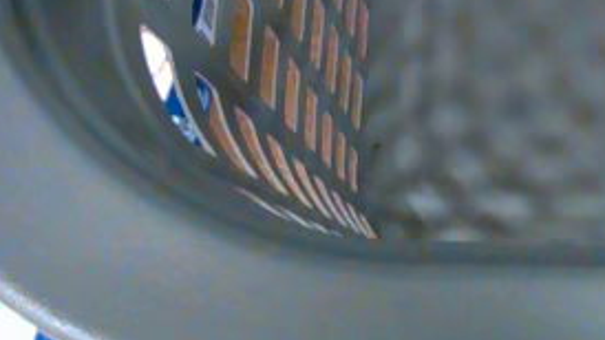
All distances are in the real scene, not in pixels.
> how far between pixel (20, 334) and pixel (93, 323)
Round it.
26cm.
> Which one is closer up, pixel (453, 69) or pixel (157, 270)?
Pixel (157, 270).
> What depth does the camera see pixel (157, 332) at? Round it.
8cm.
